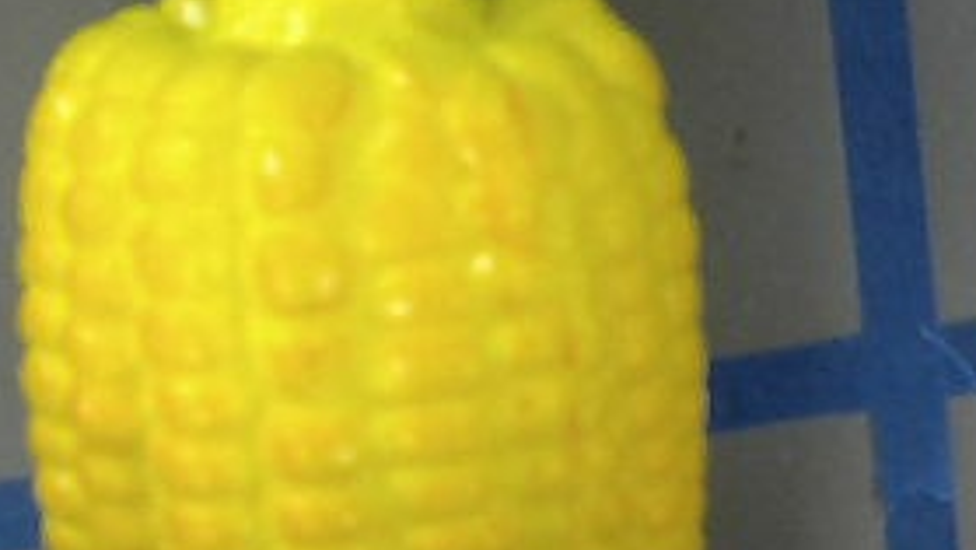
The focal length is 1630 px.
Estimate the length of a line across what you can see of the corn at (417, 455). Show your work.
Actual size: about 4.6 cm
Edge pixels: (36, 455), (701, 455)
Size in pixels = 701 - 36 = 665 px
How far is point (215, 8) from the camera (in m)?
0.114
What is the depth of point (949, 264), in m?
0.212
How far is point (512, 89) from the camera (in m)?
0.105
